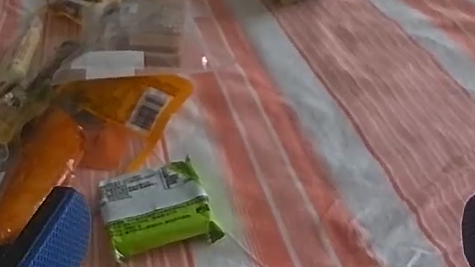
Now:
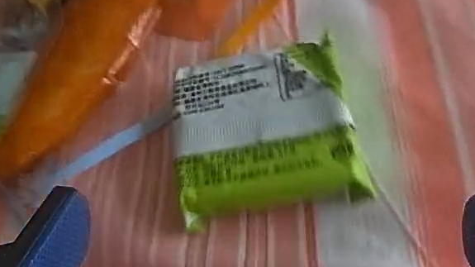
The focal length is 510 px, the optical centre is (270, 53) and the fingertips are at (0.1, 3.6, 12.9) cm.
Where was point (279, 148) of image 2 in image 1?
[167, 211]
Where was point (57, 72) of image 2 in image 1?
[21, 183]
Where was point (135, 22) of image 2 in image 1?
[70, 156]
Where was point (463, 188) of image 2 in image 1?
[278, 229]
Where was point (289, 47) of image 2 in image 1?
[166, 165]
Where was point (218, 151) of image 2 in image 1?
[131, 217]
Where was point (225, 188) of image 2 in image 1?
[138, 234]
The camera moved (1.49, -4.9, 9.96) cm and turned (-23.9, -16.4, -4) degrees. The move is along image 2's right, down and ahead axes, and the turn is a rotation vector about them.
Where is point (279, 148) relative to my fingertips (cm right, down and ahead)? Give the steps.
Match in image 1: (167, 211)
Lens distortion: too large to triangulate
Depth: about 13.8 cm
Right of the camera = (x - centre x) * depth / focal length = (279 - 270) * 13.8 / 510 = 0.2 cm
Down from the camera = (y - centre y) * depth / focal length = (148 - 53) * 13.8 / 510 = 2.6 cm
From the fingertips = (right, down, depth) - fingertips = (0.2, 2.6, 13.8) - (0.1, 3.6, 12.9) = (0.1, -1.0, 0.9) cm
Would closing now pinch that exact spot? maybe
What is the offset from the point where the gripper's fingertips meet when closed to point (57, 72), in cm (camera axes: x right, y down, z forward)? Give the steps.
Match in image 1: (21, 183)
Lens distortion: too large to triangulate
Depth: about 16.8 cm
Right of the camera: about -7.5 cm
Down from the camera: about 0.7 cm
From the fingertips = (right, down, depth) - fingertips = (-7.5, 0.7, 16.8) - (0.1, 3.6, 12.9) = (-7.6, -2.9, 3.9) cm
Would closing now pinch that exact spot? no
